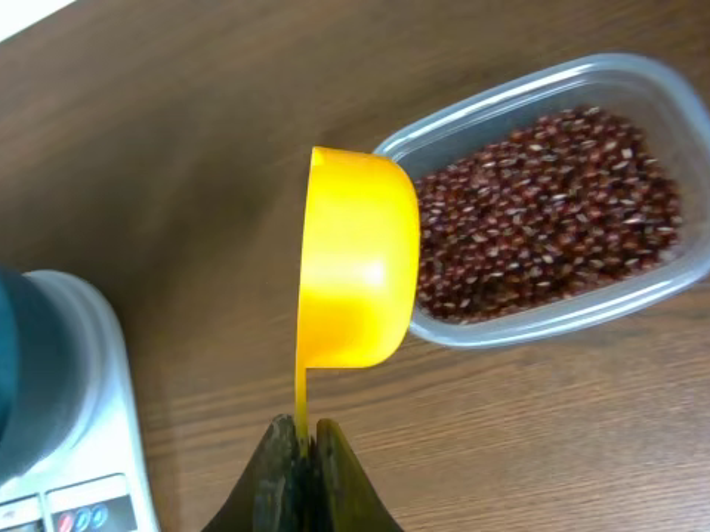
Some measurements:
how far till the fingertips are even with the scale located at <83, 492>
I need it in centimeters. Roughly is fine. The scale located at <83, 492> is 16 cm ahead.
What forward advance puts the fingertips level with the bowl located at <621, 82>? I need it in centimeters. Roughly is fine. About 17 cm, forward only.
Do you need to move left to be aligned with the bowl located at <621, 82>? no
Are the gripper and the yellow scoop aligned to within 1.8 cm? no
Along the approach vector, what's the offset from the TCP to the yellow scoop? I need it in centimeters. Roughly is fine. The yellow scoop is 3 cm ahead.
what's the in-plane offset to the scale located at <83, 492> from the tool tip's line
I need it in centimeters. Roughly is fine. Translate 16 cm to the left and 20 cm down.
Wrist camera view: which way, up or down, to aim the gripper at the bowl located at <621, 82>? Up.
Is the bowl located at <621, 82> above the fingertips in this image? Yes.
